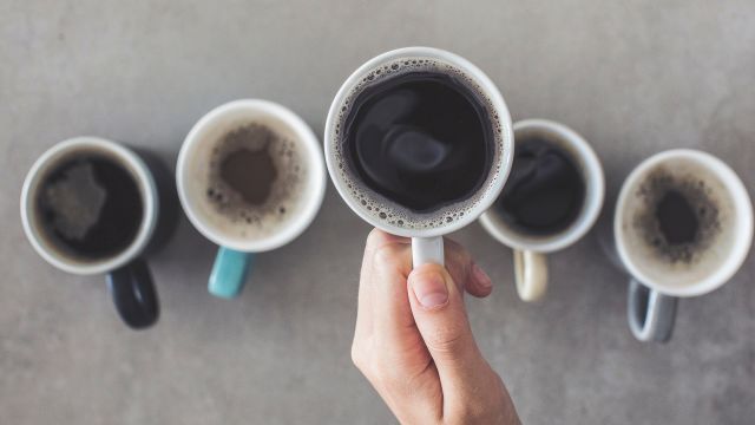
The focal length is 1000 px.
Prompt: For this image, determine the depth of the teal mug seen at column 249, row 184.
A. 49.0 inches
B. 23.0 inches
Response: B. 23.0 inches

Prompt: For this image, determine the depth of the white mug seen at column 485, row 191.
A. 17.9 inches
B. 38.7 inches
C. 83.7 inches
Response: A. 17.9 inches

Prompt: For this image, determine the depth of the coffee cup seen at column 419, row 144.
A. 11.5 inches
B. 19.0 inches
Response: B. 19.0 inches

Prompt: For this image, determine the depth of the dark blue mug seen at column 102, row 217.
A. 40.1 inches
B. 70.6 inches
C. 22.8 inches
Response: C. 22.8 inches

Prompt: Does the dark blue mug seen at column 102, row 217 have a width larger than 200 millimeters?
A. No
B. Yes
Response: A. No

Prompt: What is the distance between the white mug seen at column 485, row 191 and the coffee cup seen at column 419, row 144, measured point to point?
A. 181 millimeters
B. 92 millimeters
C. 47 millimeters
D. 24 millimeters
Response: C. 47 millimeters

